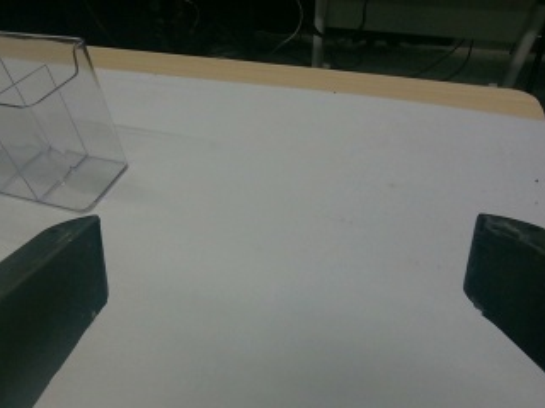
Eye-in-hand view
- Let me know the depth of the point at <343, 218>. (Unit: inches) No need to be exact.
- 10in
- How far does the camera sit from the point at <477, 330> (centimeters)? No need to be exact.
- 19cm
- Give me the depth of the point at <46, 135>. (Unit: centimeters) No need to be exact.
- 21cm
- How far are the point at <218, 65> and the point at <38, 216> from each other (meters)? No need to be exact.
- 0.30m
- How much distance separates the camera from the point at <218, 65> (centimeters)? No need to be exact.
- 46cm
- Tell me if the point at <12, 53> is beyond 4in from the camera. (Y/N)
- Y
